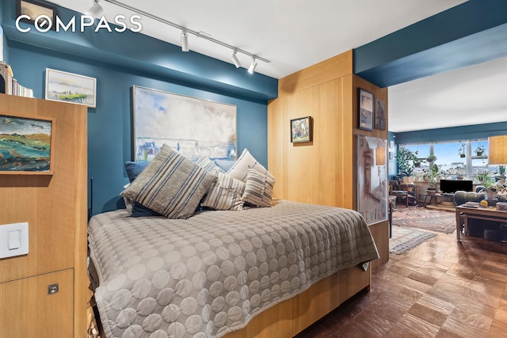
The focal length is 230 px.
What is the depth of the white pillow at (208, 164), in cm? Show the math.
Opposite edges: (199, 157), (224, 173)
Real span: about 32.3 cm
Span in the image = sqrt((224 - 199)^2 + (173 - 157)^2) = 30 px
Distance = focal length * real span / span in the image = 230 * 32.3 / 30 = 247.6 cm
